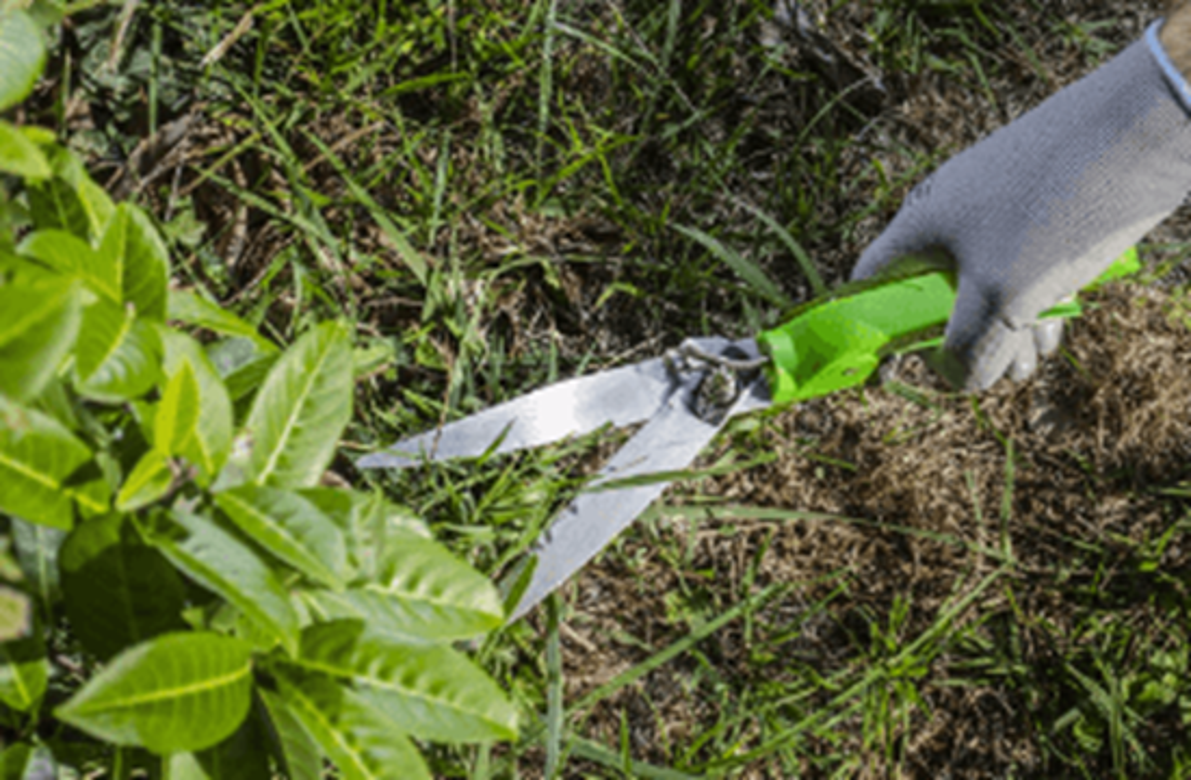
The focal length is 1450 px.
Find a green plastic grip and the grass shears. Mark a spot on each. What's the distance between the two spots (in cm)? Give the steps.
Green plastic grip: at (875, 328), depth ≈ 57.5 cm
Grass shears: at (696, 406), depth ≈ 60.3 cm
Difference across the image ≈ 7.6 cm
Depth difference = 60.3 − 57.5 = 2.8 cm
Straight-line distance = √(difference across the image² + depth difference²) = √(7.6² + 2.8²) = 8.1 cm
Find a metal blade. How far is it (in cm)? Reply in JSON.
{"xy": [546, 412], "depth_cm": 59.8}
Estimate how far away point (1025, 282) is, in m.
0.583
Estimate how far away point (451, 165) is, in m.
0.642
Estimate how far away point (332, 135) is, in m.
0.632
